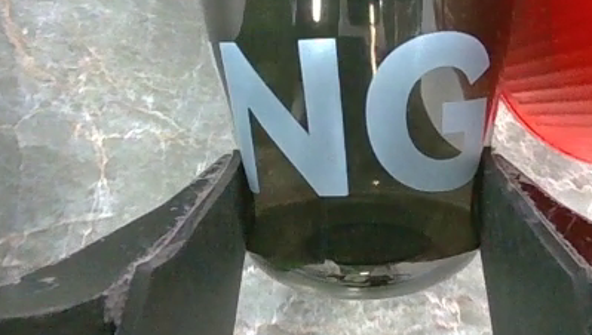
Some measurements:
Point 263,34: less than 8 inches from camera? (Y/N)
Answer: Y
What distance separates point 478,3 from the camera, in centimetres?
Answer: 11.8
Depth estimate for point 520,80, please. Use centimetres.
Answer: 18.8
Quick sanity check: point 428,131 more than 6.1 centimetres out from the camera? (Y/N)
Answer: Y
